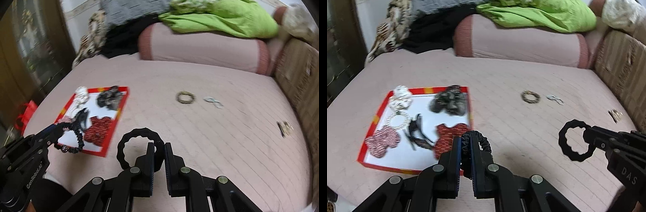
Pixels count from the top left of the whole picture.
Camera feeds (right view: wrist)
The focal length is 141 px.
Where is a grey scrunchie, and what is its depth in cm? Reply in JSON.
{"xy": [448, 104], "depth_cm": 35.3}
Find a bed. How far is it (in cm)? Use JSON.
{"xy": [512, 78], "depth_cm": 51.2}
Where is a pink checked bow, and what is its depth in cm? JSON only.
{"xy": [382, 141], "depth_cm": 27.1}
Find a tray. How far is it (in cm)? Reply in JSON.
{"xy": [371, 131], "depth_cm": 30.8}
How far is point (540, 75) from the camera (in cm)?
52.9
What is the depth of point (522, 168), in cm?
25.4
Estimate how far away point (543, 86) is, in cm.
47.2
